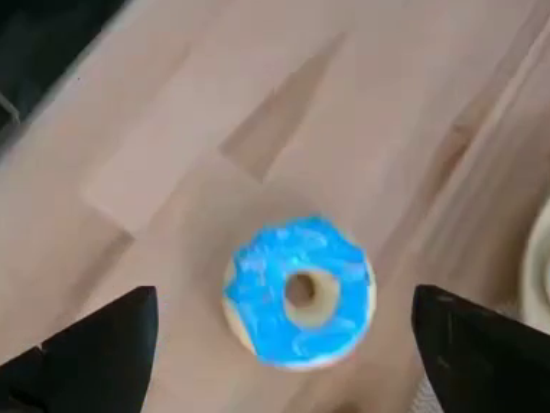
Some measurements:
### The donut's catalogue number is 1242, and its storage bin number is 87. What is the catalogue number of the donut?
The donut's catalogue number is 1242.

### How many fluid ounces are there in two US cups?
There are 16 US fluid ounces in two US cups.

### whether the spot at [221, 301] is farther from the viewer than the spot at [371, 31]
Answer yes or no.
No.

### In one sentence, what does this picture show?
The picture shows a blue-iced donut on a wooden surface between the two dark fingers of a gripper.

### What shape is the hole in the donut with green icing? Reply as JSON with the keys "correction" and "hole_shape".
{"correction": "The donut's icing is blue, not green.", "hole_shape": "round"}

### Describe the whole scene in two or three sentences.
A donut with bright blue icing sits on a light wooden surface, seen from above. Two dark gripper fingers reach in from the lower left and lower right. Part of a pale, rounded object shows at the right edge, and the top left corner is dark.

